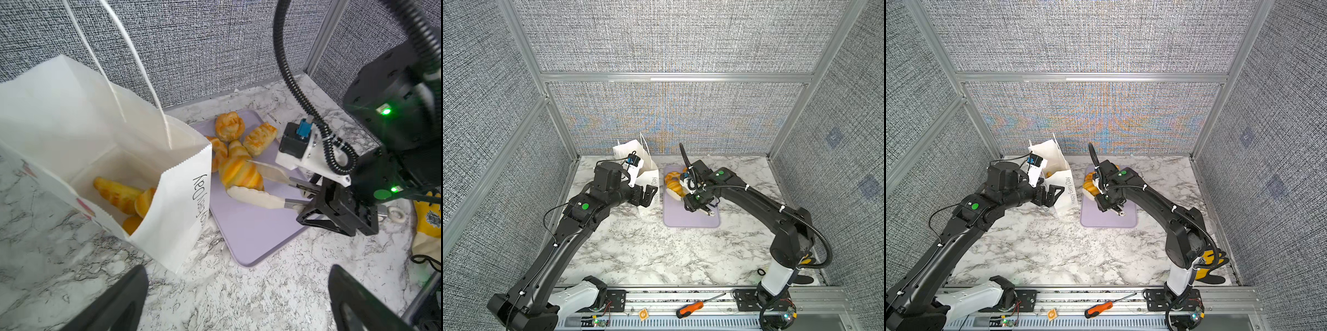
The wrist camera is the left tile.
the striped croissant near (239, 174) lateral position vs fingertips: 1.0 centimeters to the right.
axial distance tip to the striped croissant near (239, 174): 19.9 centimeters.
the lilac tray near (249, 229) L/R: Right.
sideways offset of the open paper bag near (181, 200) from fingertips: 6.0 centimeters to the left.
